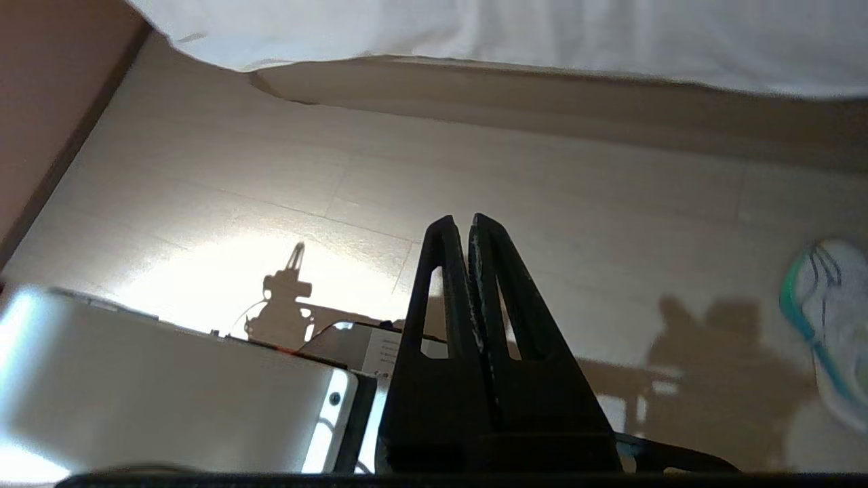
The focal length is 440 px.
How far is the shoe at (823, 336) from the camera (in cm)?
70.5
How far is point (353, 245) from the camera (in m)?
1.05
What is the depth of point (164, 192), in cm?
135.1
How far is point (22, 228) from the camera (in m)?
1.47
